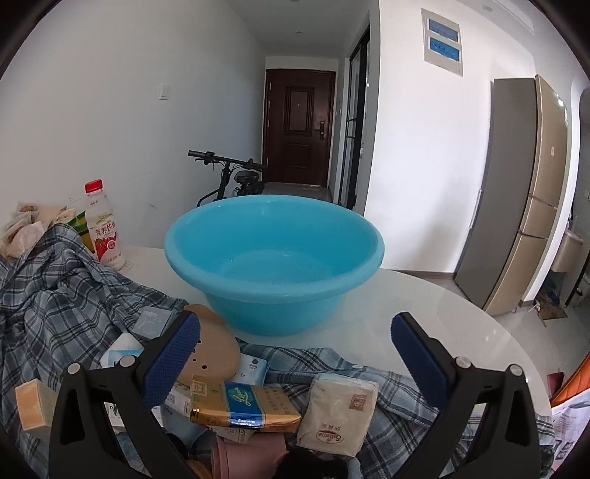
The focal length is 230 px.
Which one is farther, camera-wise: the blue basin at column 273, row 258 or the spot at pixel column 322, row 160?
The spot at pixel column 322, row 160.

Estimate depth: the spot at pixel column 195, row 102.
About 123.3cm.

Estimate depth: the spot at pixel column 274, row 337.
About 27.3cm.

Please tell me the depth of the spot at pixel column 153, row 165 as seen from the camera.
About 98.3cm.

